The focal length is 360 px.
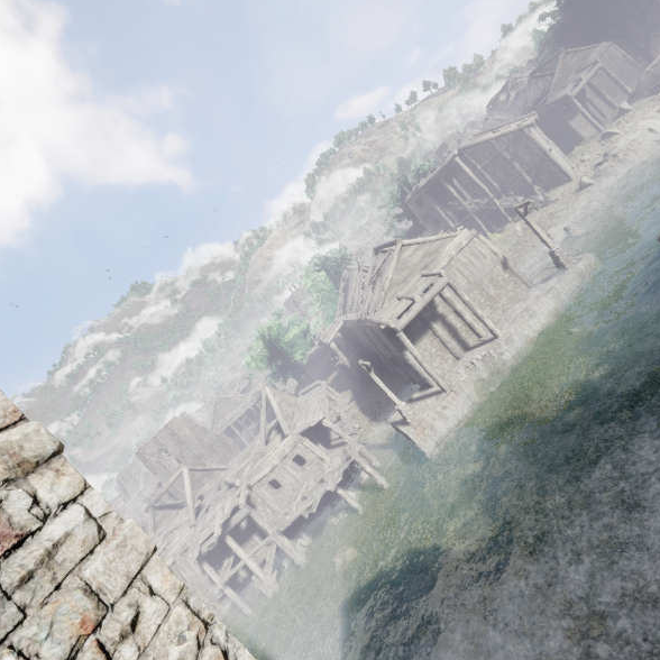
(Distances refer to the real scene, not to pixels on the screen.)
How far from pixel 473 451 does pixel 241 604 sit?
1731 cm

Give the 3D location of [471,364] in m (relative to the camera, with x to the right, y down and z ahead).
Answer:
(8.73, 2.11, 22.40)

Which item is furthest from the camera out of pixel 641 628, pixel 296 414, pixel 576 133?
pixel 576 133

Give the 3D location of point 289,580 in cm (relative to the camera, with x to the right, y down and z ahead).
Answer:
(-247, 1501, 2147)

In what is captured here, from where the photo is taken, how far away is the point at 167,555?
2445 centimetres

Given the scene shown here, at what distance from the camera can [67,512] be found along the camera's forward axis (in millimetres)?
2319

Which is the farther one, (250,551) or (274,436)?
(274,436)

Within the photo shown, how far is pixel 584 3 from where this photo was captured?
40515mm

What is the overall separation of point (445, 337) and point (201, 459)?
29.4m

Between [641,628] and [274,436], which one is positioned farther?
[274,436]

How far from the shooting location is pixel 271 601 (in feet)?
70.0

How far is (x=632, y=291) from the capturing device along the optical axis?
1798 centimetres

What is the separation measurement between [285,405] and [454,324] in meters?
13.9

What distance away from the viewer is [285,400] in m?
29.1

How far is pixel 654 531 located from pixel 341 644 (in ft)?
40.2

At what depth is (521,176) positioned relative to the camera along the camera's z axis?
34.6 meters

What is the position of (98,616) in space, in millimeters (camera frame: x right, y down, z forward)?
(-1358, 1678, 2072)

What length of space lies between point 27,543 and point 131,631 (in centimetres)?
82

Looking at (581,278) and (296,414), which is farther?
(296,414)

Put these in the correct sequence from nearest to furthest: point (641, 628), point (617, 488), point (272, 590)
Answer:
point (641, 628)
point (617, 488)
point (272, 590)

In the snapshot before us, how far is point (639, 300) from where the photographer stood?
17047 mm

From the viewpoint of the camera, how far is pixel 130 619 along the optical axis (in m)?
2.20

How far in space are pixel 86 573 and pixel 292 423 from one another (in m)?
24.3
